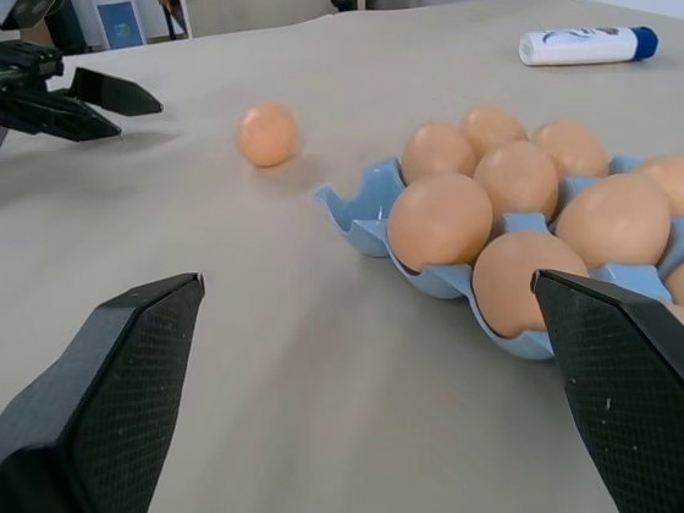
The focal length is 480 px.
* **carton position in the image:** (360, 205)
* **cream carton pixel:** Not in this picture
* **the loose egg depth (inches):** 13
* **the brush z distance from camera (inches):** Not in frame
